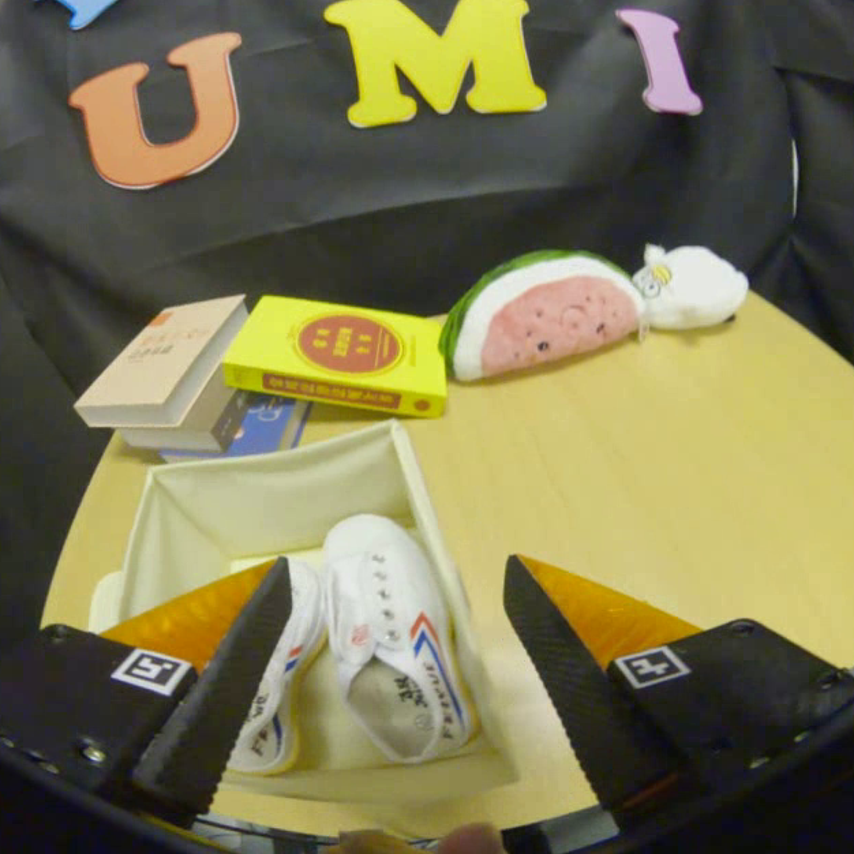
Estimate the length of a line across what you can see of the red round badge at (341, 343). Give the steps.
True size ~ 13.1 cm
Edges: (298, 338), (401, 350)
Size in pixels = sqrt((401 - 298)**2 + (350 - 338)**2) = 104 px
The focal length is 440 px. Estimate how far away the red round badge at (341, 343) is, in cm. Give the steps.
Distance = focal length * true size / size in pixels = 440 * 13.1 / 104 = 55.4 cm
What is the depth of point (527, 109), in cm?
62.2
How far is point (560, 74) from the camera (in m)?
0.576
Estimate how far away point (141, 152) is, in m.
0.567
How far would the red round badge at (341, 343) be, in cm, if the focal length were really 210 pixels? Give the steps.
Distance = focal length * true size / size in pixels = 210 * 13.1 / 104 = 26.5 cm
